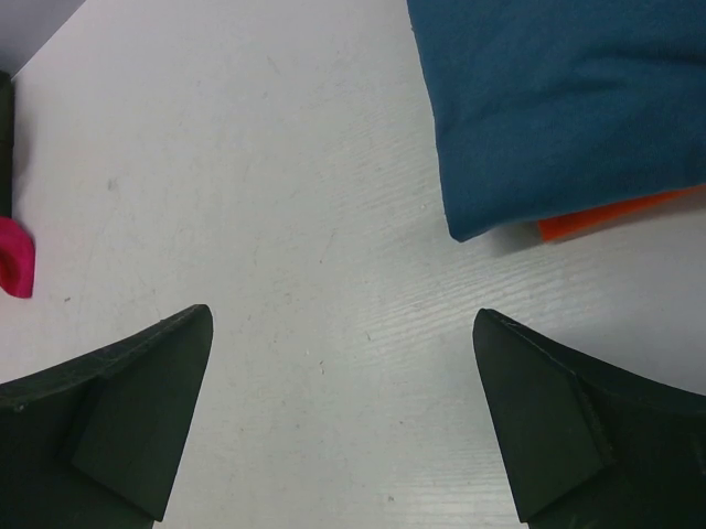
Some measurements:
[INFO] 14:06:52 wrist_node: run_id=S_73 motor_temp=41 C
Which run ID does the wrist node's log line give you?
S_73
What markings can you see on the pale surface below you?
The pale surface has small dark specks and faint scuffs scattered across it.
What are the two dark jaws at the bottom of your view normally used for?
gripping and holding objects
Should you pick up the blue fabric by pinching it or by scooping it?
Pinching
How far back from the lens is the point at (436, 424)? Report lengths in inches. Roughly is fine.
Close to 9 inches.
For the log: distance between the point at (453, 161) and the point located at (563, 99)? Report lengths in inches. Roughly is fine.
That's roughly 2 inches.
The point at (28, 209) vs the point located at (563, 99): is the first one farther from the camera? Return a boolean.
true
